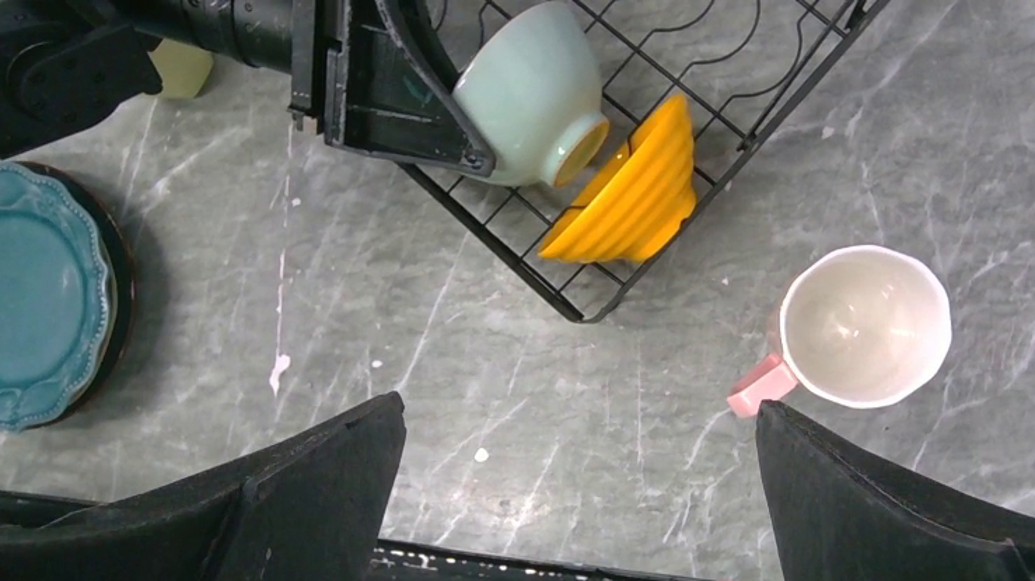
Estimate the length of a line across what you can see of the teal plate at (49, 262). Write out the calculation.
True span ≈ 18.0 cm
Edge pixels: (52, 179), (52, 419)
Apparent span = 419 - 179 = 240 px
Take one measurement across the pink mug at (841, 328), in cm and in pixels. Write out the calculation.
True span ≈ 8.7 cm
Edge pixels: (770, 333), (950, 321)
Apparent span = √((950 - 770)² + (333 - 321)²) = 180 px
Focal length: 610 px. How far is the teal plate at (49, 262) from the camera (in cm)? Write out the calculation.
Depth = focal length × true span / apparent span = 610 × 18.0 / 240 = 45.8 cm
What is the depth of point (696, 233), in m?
0.428
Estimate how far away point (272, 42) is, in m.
0.292
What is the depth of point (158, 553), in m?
0.068
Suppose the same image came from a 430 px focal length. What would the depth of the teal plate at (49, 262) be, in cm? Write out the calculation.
Depth = focal length × true span / apparent span = 430 × 18.0 / 240 = 32.2 cm
